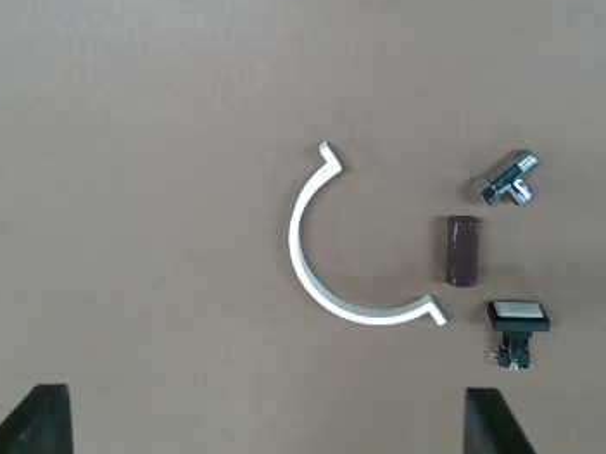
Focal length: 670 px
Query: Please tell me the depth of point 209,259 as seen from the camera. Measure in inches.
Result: 25.7 inches from the camera.
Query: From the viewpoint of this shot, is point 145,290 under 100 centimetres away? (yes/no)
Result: yes
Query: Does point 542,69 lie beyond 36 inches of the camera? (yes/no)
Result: no
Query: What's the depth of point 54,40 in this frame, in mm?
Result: I'd say 613 millimetres.
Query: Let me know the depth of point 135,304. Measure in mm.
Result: Somewhere near 669 millimetres.
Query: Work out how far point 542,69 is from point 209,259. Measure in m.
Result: ~0.356 metres
